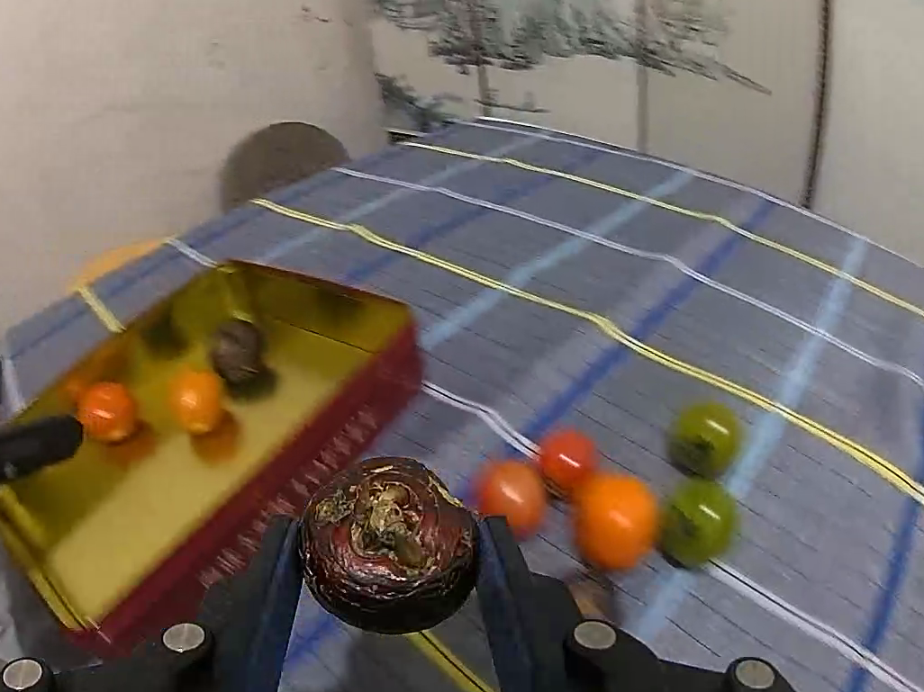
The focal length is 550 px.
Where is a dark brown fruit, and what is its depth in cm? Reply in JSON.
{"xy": [389, 553], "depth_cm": 10.4}
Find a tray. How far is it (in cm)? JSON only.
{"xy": [104, 544], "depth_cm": 26.5}
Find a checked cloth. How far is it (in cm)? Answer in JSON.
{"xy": [797, 409], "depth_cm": 25.4}
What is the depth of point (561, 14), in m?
1.012
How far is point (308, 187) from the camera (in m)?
0.601
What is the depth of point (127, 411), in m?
0.317
